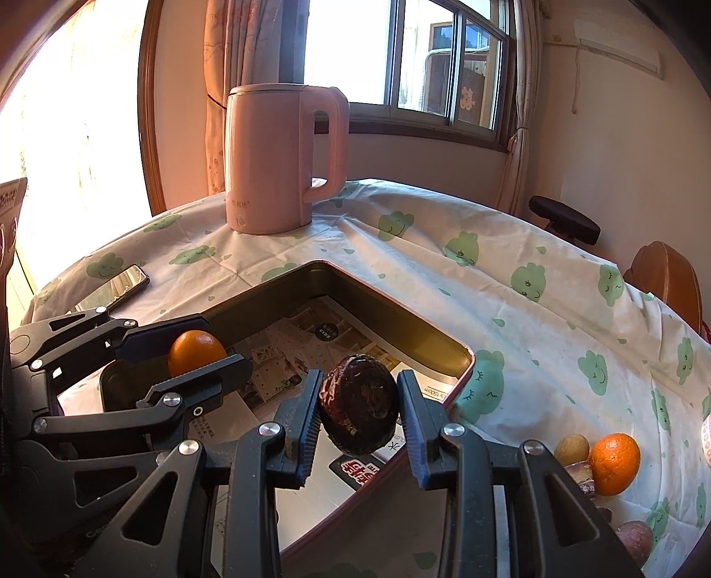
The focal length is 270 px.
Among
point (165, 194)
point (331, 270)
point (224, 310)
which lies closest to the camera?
point (224, 310)

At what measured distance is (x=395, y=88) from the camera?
1.042 metres

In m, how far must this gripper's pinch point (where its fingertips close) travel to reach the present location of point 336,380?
0.034

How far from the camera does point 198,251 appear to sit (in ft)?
1.023

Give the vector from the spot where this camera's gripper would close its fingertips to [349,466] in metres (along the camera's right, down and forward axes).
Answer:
(-0.006, 0.053, 0.005)

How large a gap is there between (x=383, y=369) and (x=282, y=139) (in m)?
0.316

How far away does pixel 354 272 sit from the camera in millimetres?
293

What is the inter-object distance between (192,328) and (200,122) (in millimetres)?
957

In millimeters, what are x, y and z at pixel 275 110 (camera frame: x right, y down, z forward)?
(-102, -242, 261)

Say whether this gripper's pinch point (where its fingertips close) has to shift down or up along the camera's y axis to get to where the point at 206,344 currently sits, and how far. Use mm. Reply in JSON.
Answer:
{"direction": "up", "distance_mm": 18}

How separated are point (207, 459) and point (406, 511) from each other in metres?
0.110

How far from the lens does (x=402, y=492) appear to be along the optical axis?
12.4 centimetres

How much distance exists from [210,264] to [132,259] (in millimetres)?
143

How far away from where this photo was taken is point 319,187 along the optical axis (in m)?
0.346

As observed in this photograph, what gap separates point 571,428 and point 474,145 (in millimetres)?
1880

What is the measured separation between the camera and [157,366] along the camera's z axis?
14.6 centimetres

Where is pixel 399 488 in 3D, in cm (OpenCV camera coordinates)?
(2.3, 10.1, 12.6)

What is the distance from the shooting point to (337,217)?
1.249ft

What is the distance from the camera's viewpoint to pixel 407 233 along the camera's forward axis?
33.4cm

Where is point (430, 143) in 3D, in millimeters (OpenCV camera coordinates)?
(404, -913, 1300)

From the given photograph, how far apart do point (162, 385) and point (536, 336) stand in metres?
0.290

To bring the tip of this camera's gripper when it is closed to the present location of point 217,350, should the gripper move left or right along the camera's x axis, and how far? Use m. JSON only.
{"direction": "left", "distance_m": 0.071}

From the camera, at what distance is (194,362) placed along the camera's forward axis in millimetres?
110

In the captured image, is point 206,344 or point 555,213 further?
point 555,213

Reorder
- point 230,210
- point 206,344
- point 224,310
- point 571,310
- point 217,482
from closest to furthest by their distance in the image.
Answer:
1. point 217,482
2. point 206,344
3. point 224,310
4. point 571,310
5. point 230,210

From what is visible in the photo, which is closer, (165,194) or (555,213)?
(165,194)
